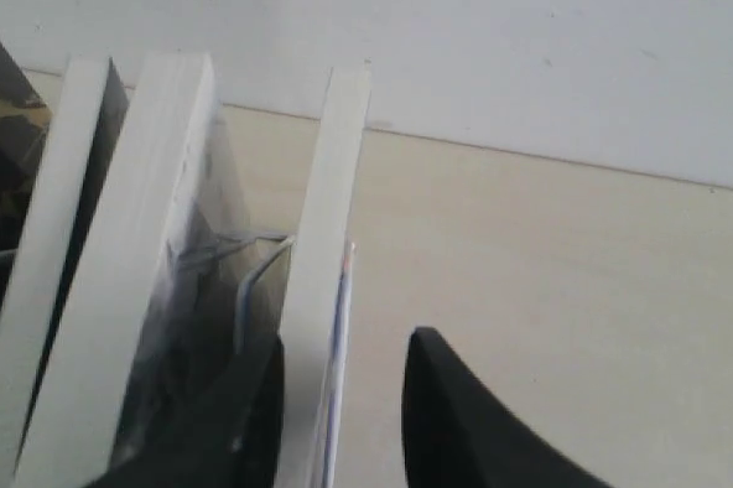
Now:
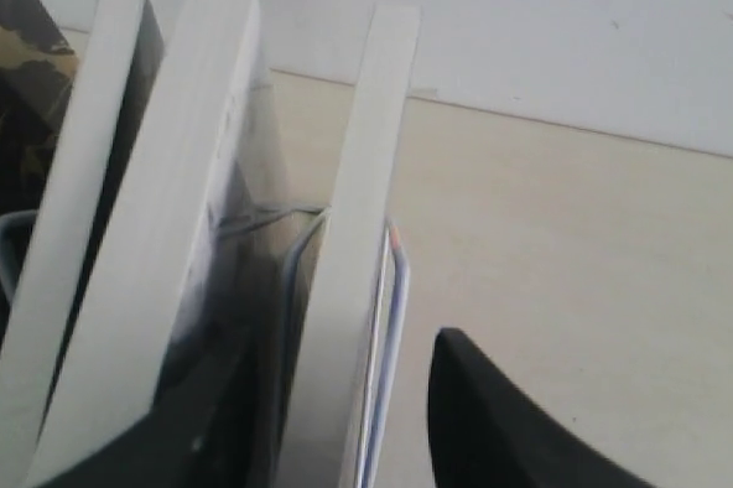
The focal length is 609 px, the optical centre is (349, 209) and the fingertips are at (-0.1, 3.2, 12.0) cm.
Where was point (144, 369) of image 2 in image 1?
[112, 390]
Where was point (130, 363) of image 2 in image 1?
[99, 385]
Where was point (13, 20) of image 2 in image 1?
out of view
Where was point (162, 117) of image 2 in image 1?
[125, 167]
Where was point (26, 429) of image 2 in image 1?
[8, 446]
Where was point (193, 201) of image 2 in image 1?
[154, 239]
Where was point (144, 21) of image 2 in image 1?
[109, 82]
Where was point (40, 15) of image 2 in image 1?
[14, 75]
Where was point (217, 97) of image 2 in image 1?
[174, 148]
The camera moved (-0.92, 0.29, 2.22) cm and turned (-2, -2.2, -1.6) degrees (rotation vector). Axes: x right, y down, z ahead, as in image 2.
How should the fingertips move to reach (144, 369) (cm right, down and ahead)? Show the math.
Match in image 1: (112, 390)
Lens distortion: small, but the shift is too small to rely on once the turn is undone
Estimated depth ≈ 10.2 cm
Right of the camera = (x - centre x) × depth / focal length = (144 - 349) × 10.2 / 609 = -3.4 cm
Down from the camera = (y - centre y) × depth / focal length = (369 - 209) × 10.2 / 609 = 2.7 cm
From the fingertips = (right, down, depth) - fingertips = (-3.4, 2.7, 10.2) - (-0.1, 3.2, 12.0) = (-3.3, -0.5, -1.8) cm
Between the fingers? maybe
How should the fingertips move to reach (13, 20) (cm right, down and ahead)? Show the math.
Match in image 1: out of view, so can't triangulate
Estimated depth ≈ 16.5 cm
Right of the camera = (x - centre x) × depth / focal length = (13 - 349) × 16.5 / 609 = -9.1 cm
Down from the camera = (y - centre y) × depth / focal length = (20 - 209) × 16.5 / 609 = -5.1 cm
From the fingertips = (right, down, depth) - fingertips = (-9.1, -5.1, 16.5) - (-0.1, 3.2, 12.0) = (-9.0, -8.3, 4.5) cm
Between the fingers? no
